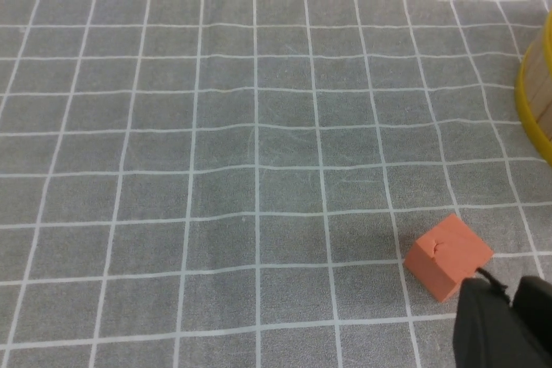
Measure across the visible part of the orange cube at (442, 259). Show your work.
Real size ≈ 4.6 cm
Endpoints: (419, 281), (472, 232)
Size in pixels = √((472 - 419)² + (281 - 232)²) = 72 px
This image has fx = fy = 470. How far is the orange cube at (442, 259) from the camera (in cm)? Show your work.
Depth = focal length · real size / size in pixels = 470 · 4.6 / 72 = 30.0 cm
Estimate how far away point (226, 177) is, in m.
0.340
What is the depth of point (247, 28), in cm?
42.6
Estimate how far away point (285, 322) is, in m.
0.289
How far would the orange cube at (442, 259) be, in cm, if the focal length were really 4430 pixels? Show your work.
Depth = focal length · real size / size in pixels = 4430 · 4.6 / 72 = 283.0 cm
